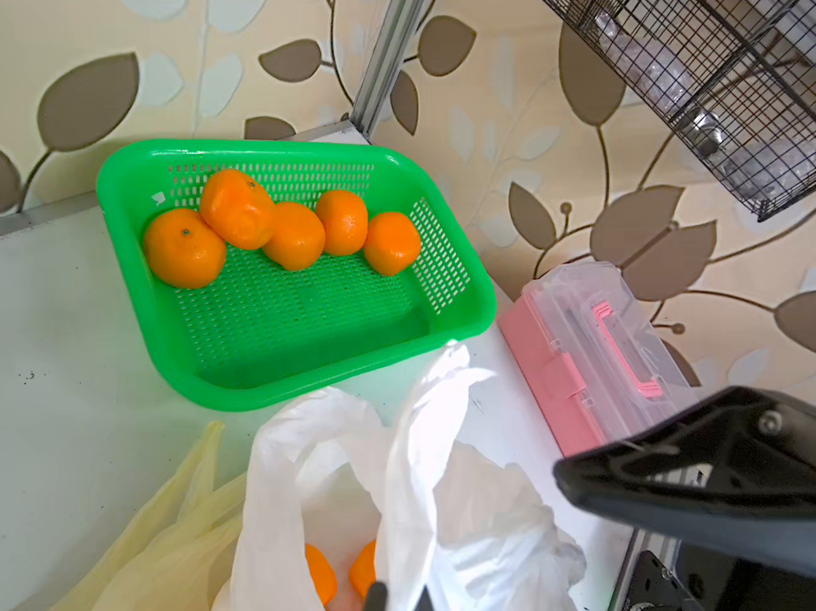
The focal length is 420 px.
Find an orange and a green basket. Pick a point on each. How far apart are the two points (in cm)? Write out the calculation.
Orange: pixel (182, 246), depth ≈ 41.1 cm
Green basket: pixel (254, 339), depth ≈ 45.8 cm
Difference in the image plane ≈ 9.8 cm
Depth difference = 45.8 − 41.1 = 4.7 cm
Straight-line distance = √(difference in the image plane² + depth difference²) = √(9.8² + 4.7²) = 10.9 cm
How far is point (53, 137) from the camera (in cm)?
40.4
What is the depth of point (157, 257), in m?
0.411
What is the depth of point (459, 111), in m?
0.662
